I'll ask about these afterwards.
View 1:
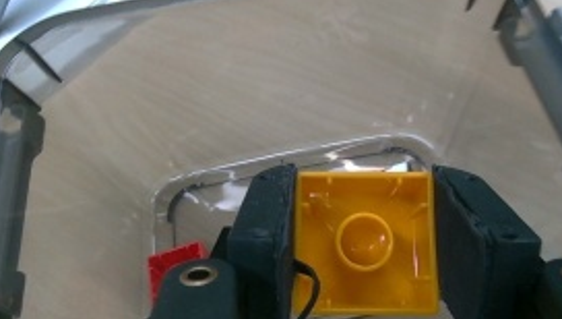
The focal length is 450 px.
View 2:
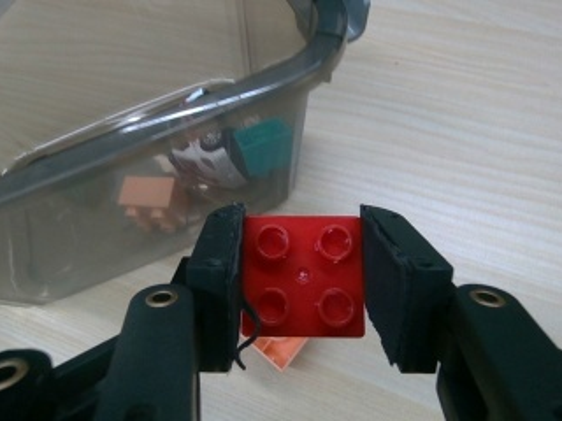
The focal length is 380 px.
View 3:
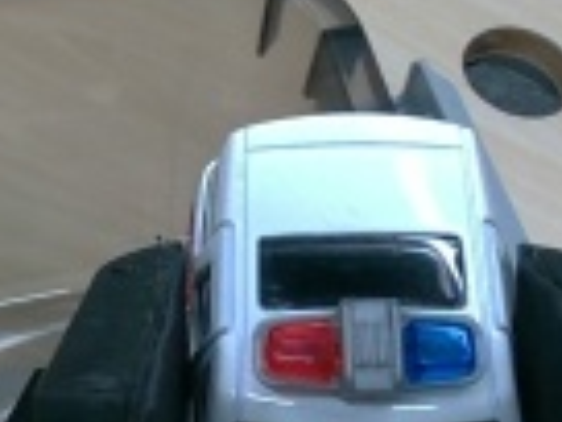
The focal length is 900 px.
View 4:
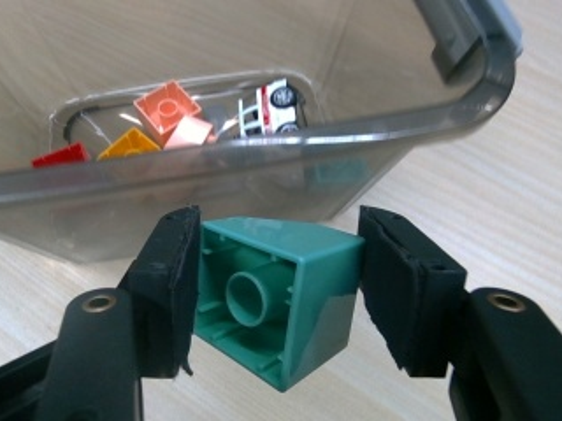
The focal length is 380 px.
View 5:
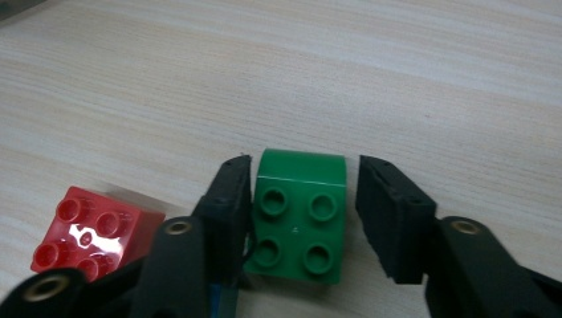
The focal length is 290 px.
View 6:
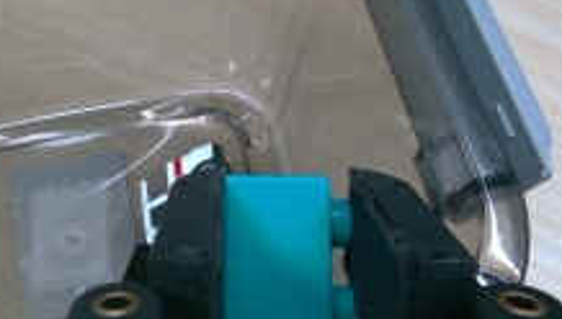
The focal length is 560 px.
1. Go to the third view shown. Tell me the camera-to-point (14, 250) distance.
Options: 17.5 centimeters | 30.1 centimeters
30.1 centimeters
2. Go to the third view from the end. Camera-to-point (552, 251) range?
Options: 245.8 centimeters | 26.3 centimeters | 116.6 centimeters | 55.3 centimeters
26.3 centimeters
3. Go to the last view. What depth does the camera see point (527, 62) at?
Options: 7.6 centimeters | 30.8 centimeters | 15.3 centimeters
30.8 centimeters
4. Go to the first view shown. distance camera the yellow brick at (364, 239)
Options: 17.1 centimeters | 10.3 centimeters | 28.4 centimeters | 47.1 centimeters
10.3 centimeters
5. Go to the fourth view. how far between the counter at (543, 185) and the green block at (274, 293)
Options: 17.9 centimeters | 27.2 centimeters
27.2 centimeters
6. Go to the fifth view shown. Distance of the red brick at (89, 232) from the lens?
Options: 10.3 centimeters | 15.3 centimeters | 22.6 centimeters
10.3 centimeters
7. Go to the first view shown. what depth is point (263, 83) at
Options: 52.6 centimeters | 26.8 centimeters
26.8 centimeters
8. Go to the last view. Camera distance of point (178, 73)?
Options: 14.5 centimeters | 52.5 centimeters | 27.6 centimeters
27.6 centimeters
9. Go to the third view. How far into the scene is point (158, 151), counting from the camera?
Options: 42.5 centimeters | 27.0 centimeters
27.0 centimeters
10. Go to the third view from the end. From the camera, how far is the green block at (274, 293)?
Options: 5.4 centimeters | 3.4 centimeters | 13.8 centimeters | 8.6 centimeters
8.6 centimeters
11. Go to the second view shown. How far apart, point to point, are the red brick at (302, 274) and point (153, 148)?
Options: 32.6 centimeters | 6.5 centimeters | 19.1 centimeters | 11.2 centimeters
6.5 centimeters
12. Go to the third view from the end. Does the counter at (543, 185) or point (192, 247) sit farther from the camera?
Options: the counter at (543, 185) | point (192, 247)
the counter at (543, 185)
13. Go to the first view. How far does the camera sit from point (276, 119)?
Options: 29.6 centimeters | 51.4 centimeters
29.6 centimeters
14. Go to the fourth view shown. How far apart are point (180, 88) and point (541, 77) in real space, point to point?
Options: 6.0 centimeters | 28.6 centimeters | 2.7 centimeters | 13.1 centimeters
28.6 centimeters
